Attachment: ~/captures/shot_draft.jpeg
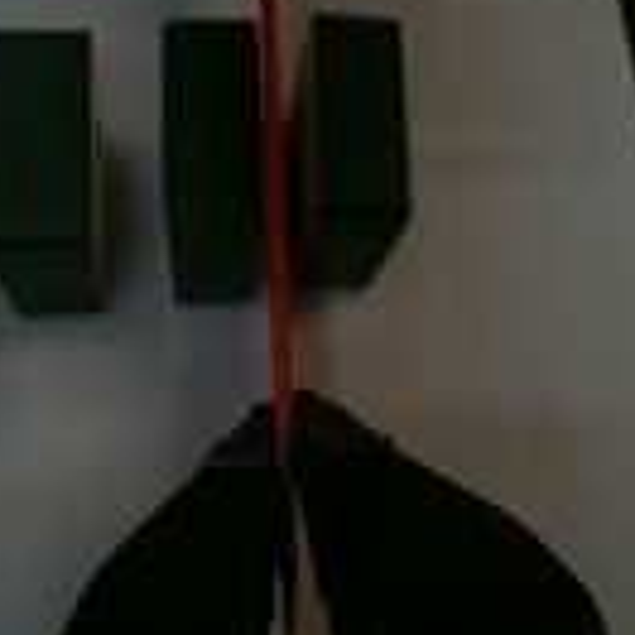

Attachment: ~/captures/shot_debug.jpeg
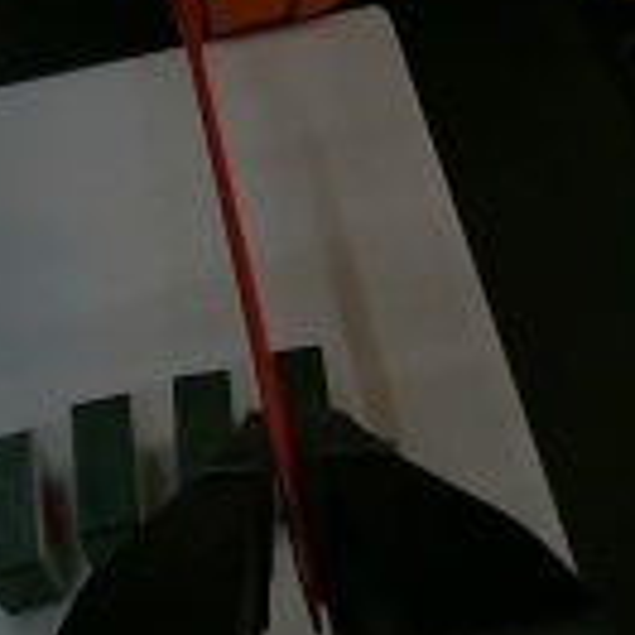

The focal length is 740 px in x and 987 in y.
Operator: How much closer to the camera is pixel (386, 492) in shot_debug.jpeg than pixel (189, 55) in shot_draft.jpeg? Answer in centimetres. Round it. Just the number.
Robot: 4
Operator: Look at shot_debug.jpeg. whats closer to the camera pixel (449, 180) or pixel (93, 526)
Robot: pixel (93, 526)
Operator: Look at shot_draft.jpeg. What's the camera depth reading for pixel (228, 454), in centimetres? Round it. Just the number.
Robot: 12
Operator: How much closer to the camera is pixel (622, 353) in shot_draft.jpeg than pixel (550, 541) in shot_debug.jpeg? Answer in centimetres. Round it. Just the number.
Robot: 8
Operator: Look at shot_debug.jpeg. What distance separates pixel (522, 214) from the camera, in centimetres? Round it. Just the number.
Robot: 32
